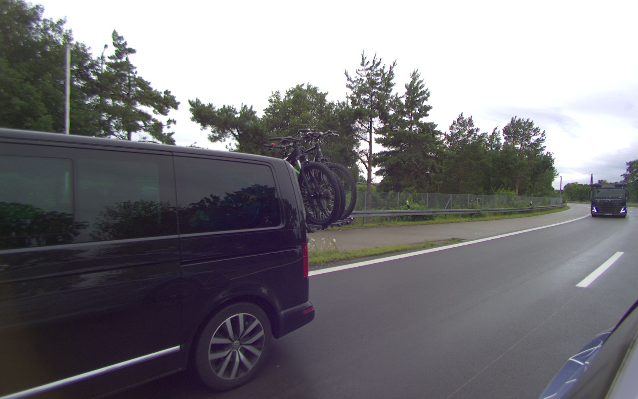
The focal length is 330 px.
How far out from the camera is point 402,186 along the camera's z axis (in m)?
28.9

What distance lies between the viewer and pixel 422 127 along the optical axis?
95.8ft

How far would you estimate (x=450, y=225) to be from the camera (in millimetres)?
17956

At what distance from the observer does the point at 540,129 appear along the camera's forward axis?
147 feet

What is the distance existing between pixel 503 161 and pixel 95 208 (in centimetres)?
4702

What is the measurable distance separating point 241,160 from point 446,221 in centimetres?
1991

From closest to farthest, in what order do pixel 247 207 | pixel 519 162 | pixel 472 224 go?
pixel 247 207
pixel 472 224
pixel 519 162

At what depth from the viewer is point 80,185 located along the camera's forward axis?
2.03 meters

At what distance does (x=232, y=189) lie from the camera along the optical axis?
9.08 feet

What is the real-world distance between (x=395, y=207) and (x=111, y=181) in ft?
64.1

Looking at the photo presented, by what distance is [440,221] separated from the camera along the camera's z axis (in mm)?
20345

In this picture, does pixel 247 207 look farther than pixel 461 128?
No

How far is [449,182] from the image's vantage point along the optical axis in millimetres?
34936

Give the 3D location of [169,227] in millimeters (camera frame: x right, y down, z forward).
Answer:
(-997, 208, 2271)

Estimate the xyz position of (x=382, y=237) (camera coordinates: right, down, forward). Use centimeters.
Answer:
(262, 156, 1275)

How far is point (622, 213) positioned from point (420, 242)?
29.2 metres

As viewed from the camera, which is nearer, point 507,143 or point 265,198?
point 265,198

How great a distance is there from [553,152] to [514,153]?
25.1m

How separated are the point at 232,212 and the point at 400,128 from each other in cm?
2945

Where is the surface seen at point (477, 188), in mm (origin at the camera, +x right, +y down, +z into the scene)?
(18039, -786, 36646)

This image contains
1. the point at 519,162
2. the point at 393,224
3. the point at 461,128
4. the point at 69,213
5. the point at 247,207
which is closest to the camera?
the point at 69,213

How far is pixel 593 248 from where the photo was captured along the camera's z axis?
32.8 ft

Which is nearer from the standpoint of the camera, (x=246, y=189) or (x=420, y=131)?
(x=246, y=189)
